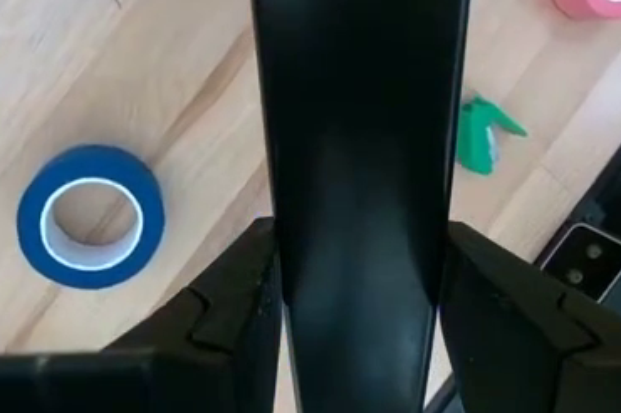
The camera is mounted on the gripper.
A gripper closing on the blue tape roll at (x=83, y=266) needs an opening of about 6 centimetres.
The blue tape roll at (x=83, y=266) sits 23 centimetres from the camera.
